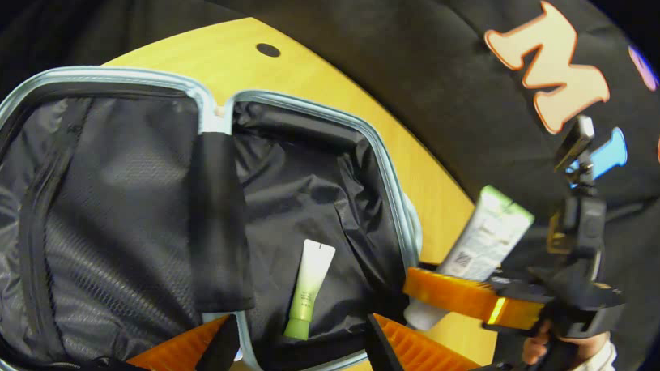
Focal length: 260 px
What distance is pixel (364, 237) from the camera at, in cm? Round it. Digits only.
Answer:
33
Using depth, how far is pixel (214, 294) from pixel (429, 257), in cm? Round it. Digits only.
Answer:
42
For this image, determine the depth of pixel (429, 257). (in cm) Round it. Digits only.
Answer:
47
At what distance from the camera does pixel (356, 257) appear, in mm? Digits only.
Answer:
316
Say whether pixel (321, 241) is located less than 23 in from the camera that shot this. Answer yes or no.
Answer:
Yes
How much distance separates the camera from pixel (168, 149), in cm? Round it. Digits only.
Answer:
20
